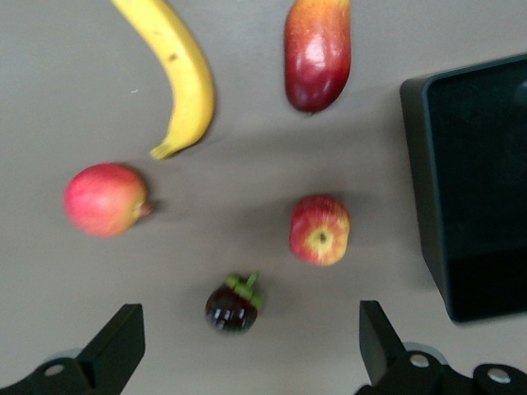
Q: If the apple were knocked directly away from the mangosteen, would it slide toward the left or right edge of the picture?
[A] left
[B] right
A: B
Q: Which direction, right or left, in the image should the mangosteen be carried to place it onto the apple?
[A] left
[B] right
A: B
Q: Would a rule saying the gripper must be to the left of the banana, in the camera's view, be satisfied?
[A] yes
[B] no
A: B
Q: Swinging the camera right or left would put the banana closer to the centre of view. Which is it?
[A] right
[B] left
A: B
